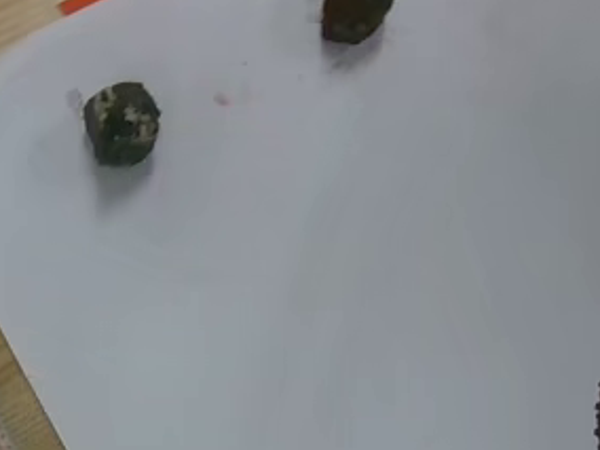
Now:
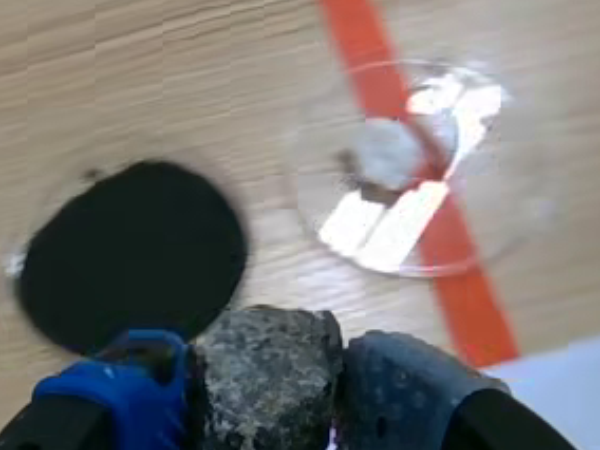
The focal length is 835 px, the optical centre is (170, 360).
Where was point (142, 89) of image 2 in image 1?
out of view
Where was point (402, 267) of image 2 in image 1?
out of view
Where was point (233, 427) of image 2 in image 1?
moved
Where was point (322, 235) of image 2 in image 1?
out of view
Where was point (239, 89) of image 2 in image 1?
out of view
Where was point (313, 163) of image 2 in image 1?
out of view
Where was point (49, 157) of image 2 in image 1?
out of view
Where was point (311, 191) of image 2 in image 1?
out of view
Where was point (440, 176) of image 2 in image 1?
out of view
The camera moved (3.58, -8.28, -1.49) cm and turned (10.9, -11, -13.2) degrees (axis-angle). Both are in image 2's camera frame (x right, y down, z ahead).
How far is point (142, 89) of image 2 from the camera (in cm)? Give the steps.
Match in image 1: out of view, so can't triangulate
Depth by eye ≈ 31.9 cm
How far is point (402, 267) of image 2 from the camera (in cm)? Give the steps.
Match in image 1: out of view, so can't triangulate
Depth by eye ≈ 28.7 cm
